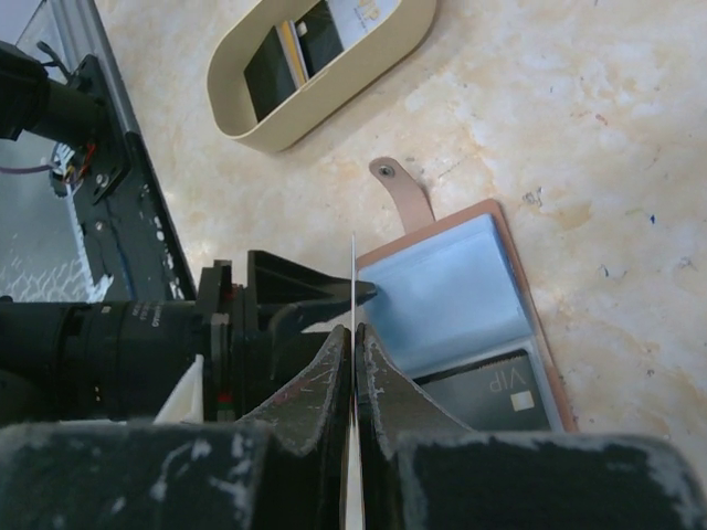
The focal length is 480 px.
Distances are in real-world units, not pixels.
Please compute the straight-line distance between the spot at pixel <571, 409> and the spot at pixel <305, 412>. A rough figure will do.
The segment joining the spot at pixel <571, 409> and the spot at pixel <305, 412> has a length of 0.21 meters.
What distance separates the spot at pixel <317, 369> from the camera? A rough figure will do.
Relative to the camera, the spot at pixel <317, 369> sits at a depth of 0.10 meters.
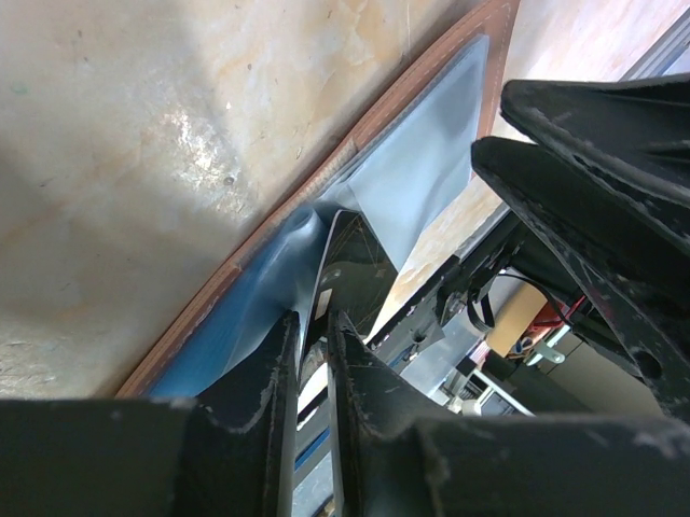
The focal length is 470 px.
Please compute the straight-line distance between the spot at pixel <243, 296> and the spot at pixel <306, 164>. A rough figure will do.
The segment joining the spot at pixel <243, 296> and the spot at pixel <306, 164> has a length of 0.04 meters.
What distance separates the spot at pixel <35, 283> from the camera? A rough figure will do.
Relative to the camera, the spot at pixel <35, 283> sits at a depth of 0.07 meters.
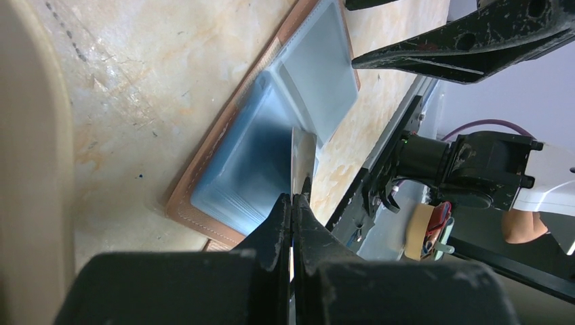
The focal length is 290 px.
Please compute the straight-line distance between the spot at pixel <561, 55> and the spot at pixel <43, 135>. A rough figure will do.
The segment joining the spot at pixel <561, 55> and the spot at pixel <43, 135> has a length of 0.69 meters.
What distance separates the spot at pixel <43, 135> from the camera? A rough figure will do.
Relative to the camera, the spot at pixel <43, 135> sits at a depth of 0.08 meters.
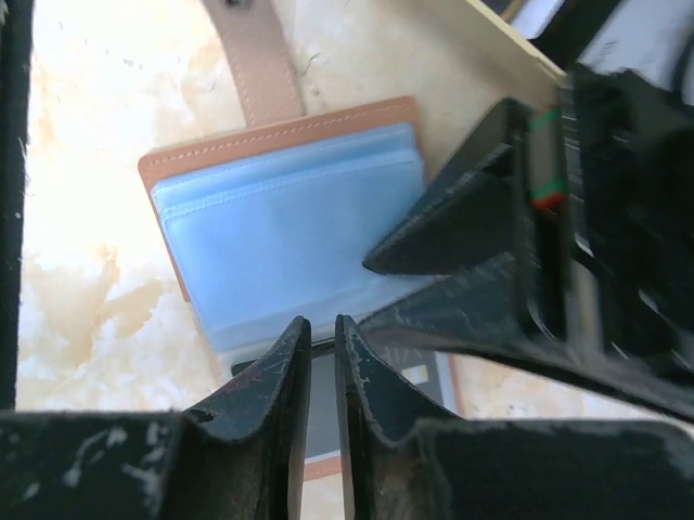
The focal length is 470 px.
Please compute the straight-line distance between the spot at pixel <106, 83> and the spot at pixel <324, 156>. A rough figure will do.
The segment joining the spot at pixel <106, 83> and the spot at pixel <324, 156> has a length of 0.08 meters.
What distance separates the spot at pixel <502, 117> from the camera? A rough figure will do.
Relative to the camera, the spot at pixel <502, 117> sits at a depth of 0.13 meters.
